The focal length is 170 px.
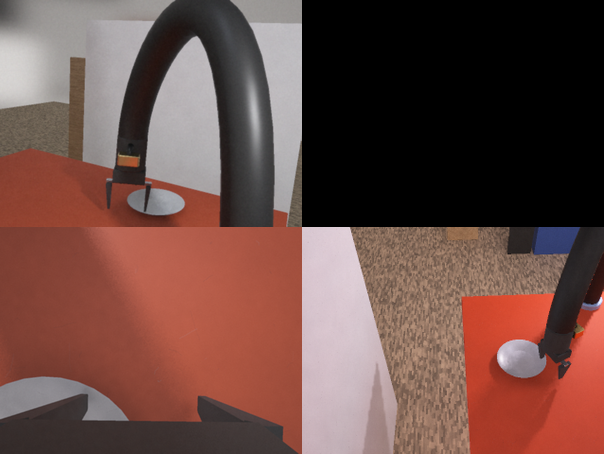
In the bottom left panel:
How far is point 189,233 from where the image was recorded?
14.9cm

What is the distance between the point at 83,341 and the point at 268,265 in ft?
0.58

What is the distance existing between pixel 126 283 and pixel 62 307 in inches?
2.29

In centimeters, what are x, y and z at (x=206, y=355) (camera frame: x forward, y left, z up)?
(14.8, -4.8, -1.3)

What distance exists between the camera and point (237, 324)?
149 mm

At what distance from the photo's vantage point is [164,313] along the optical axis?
147 millimetres

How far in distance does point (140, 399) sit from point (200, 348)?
68 mm

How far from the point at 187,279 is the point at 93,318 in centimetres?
8.8

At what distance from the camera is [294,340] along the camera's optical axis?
15.1cm

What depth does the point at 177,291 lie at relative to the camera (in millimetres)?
148

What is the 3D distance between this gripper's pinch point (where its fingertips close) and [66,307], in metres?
0.10

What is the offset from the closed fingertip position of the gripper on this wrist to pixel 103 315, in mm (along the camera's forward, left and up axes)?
(18, 34, 68)

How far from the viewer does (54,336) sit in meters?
0.14

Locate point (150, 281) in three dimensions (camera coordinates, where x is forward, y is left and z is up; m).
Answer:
(0.147, 0.000, 0.051)

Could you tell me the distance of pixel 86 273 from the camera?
0.475 ft

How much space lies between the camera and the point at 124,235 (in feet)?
0.48

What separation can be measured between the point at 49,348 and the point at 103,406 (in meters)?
0.07

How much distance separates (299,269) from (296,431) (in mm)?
145

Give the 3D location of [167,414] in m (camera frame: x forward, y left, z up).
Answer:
(0.146, -0.014, -0.064)

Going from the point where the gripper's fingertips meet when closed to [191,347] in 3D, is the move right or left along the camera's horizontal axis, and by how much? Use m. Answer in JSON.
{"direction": "right", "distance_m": 0.042}

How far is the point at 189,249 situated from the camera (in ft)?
0.49
